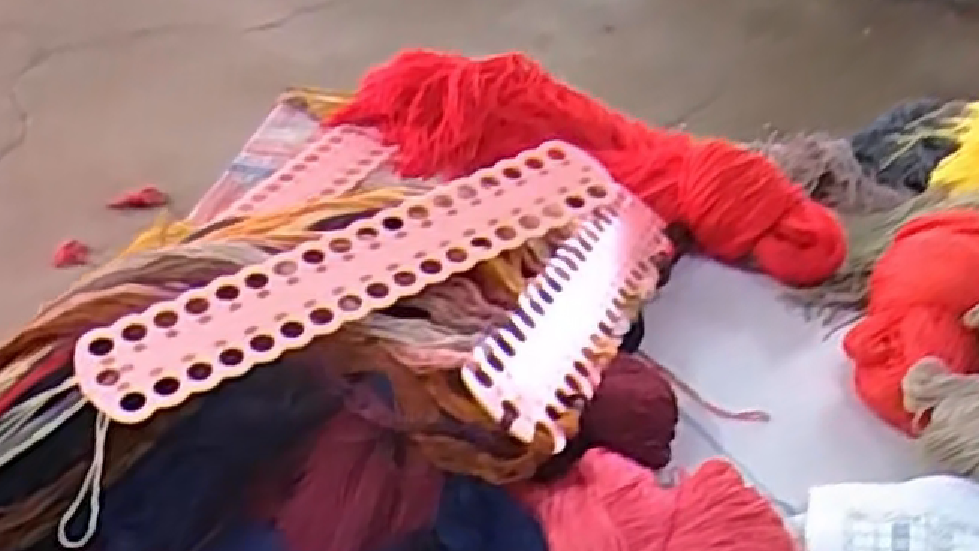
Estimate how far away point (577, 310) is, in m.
0.571
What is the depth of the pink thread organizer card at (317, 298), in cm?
53.7
